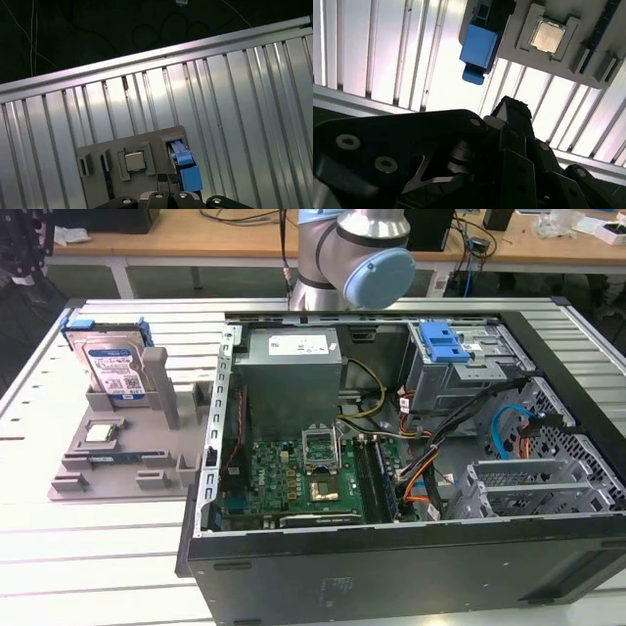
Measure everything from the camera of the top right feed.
How much is the width of the small square CPU chip at (547, 35) in inches?
Answer:
1.3 inches.
From this vantage point, how far off is the small square CPU chip at (547, 35) in inches?
Answer:
12.4 inches.
